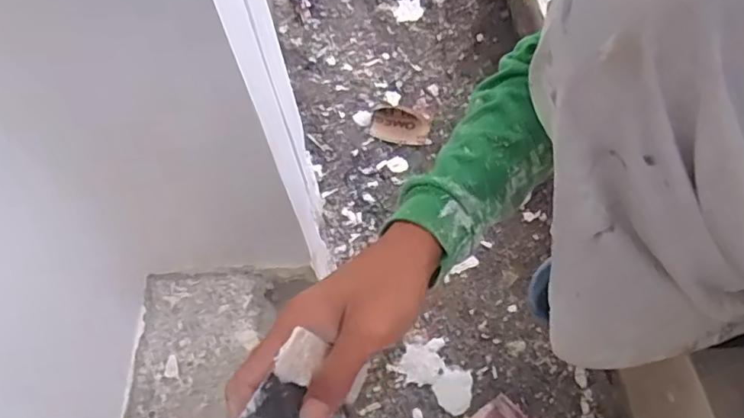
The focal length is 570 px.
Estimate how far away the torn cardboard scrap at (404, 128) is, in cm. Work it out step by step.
Edges: (370, 120), (429, 133)
Real size ≈ 11.0 cm
Apparent size = √((429 − 370)² + (133 − 120)²) = 60 px
Depth = focal length × real size / apparent size = 570 × 11.0 / 60 = 104.5 cm
